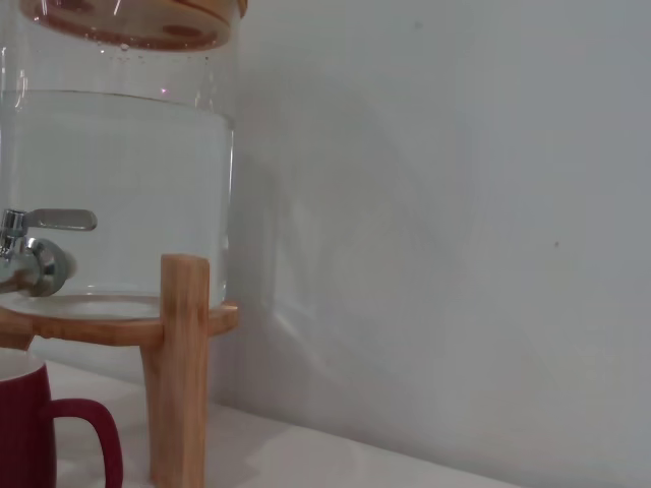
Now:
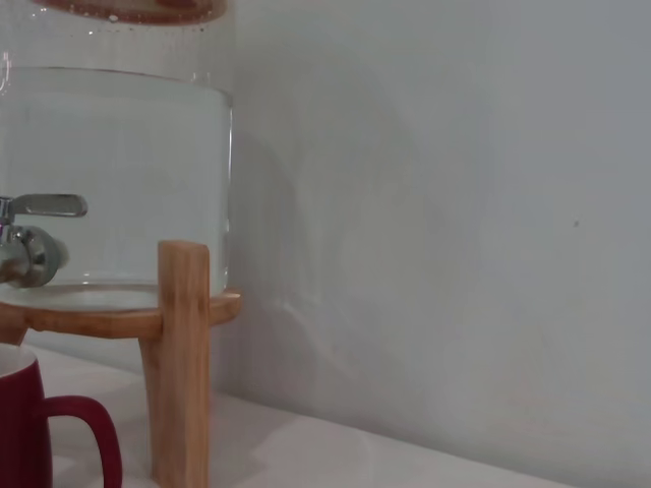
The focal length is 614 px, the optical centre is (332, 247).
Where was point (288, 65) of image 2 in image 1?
[287, 90]
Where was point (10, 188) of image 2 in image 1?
[22, 202]
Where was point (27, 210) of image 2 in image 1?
[40, 224]
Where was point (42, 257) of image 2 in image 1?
[51, 268]
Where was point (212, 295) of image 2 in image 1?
[211, 306]
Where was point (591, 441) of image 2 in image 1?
[571, 452]
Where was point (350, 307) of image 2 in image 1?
[343, 321]
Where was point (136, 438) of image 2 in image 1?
[135, 445]
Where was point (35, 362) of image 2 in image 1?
[43, 367]
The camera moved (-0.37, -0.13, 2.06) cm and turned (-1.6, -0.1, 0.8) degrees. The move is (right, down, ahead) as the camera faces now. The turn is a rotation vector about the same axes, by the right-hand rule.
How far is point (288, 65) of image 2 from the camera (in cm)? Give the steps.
Same point in image 1: (287, 90)
Lens distortion: small
Corrected for the turn = (287, 90) rotated by (1.6, 0.1, -0.8) degrees = (285, 72)
Disparity in y = 72 - 65 = 7 px, too small to triangulate
Estimated depth ~ 46.8 cm
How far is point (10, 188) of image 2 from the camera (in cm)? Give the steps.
Same point in image 1: (22, 202)
Lens distortion: small
Corrected for the turn = (22, 202) rotated by (1.6, 0.1, -0.8) degrees = (22, 189)
Disparity in x = 22 - 10 = 12 px
Pixels from centre = 22 - 332 = -310 px
Depth = (focal length * move right - pixels from centre * move ahead) / disparity = (614 * (-0.37) - (-310) * 2.06) / 12 = (-227.18 - (-638.6)) / 12 = 411.42 / 12 = 34.3 cm
